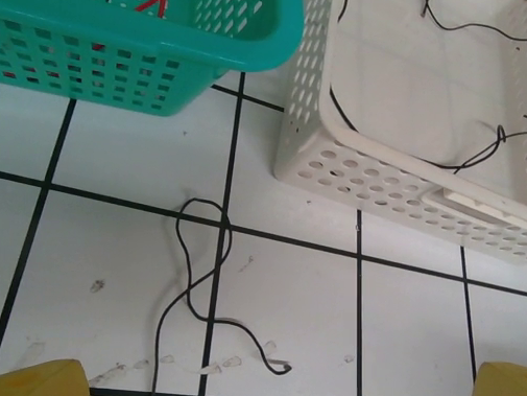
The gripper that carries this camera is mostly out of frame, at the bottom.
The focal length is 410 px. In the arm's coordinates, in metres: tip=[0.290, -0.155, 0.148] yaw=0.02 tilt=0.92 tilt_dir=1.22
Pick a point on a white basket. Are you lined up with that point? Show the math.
White basket: pixel (426, 90)
Spot straight below the gripper: (161, 388)
Error right in the picture ~ 0.209 m
Error up in the picture ~ 0.257 m
Picture right, in the arm's axes = (cos(yaw), sin(yaw)) = (cos(0.02), sin(0.02)) = (1.000, 0.020)
Picture up, in the arm's axes = (-sin(yaw), cos(yaw)) = (-0.020, 1.000)
Move = error right * picture right + error up * picture up = 0.209 * (1.000, 0.020) + 0.257 * (-0.020, 1.000) = (0.204, 0.261) m
New position = tip + move = (0.290, -0.155) + (0.204, 0.261) = (0.494, 0.106) m
Length of the move = sqrt(0.204**2 + 0.261**2) = 0.331 m
Lined up (within 0.02 m)? 0.331 >= 0.02, so no
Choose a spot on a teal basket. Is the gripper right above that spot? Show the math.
Teal basket: pixel (85, 24)
Spot straight below the gripper: (161, 388)
Error right in the picture ~ -0.059 m
Error up in the picture ~ 0.116 m
Picture right, in the arm's axes = (cos(yaw), sin(yaw)) = (cos(0.02), sin(0.02)) = (1.000, 0.020)
Picture up, in the arm's axes = (-sin(yaw), cos(yaw)) = (-0.020, 1.000)
Move = error right * picture right + error up * picture up = -0.059 * (1.000, 0.020) + 0.116 * (-0.020, 1.000) = (-0.061, 0.115) m
New position = tip + move = (0.290, -0.155) + (-0.061, 0.115) = (0.229, -0.040) m
Length of the move = sqrt((-0.061)**2 + 0.115**2) = 0.130 m
Lined up (within 0.02 m)? 0.130 >= 0.02, so no
